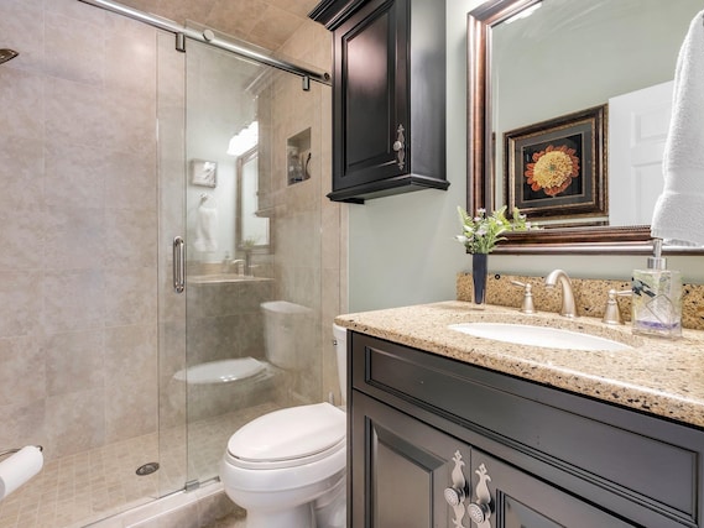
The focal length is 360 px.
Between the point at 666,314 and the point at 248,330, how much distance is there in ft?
5.63

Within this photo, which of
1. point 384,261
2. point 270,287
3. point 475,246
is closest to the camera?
point 475,246

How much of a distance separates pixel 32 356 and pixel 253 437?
4.73 feet

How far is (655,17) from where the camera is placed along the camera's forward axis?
2.99 feet

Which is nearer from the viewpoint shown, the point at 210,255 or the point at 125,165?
the point at 210,255

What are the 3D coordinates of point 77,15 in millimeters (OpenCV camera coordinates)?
(-1492, -1352, 1946)

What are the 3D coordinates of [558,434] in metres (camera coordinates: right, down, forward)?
(0.32, 0.26, 0.54)

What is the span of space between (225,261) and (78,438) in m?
1.34

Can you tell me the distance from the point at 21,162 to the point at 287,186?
4.35 ft

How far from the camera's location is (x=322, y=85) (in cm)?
198

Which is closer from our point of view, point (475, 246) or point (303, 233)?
point (475, 246)

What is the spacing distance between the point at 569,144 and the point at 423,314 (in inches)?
26.5

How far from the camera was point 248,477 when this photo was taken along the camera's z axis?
3.78ft

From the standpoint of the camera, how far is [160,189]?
213 centimetres

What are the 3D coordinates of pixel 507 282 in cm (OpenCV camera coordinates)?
(52, 6, 118)

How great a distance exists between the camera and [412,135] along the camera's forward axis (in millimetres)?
1259

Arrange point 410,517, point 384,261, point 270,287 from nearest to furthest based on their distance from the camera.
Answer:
point 410,517
point 384,261
point 270,287

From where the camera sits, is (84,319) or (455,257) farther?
(84,319)

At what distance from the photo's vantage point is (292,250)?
79.1 inches

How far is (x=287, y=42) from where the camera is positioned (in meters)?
2.33

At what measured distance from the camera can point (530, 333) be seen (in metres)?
0.98

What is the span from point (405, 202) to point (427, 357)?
93 cm

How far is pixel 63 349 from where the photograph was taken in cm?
194
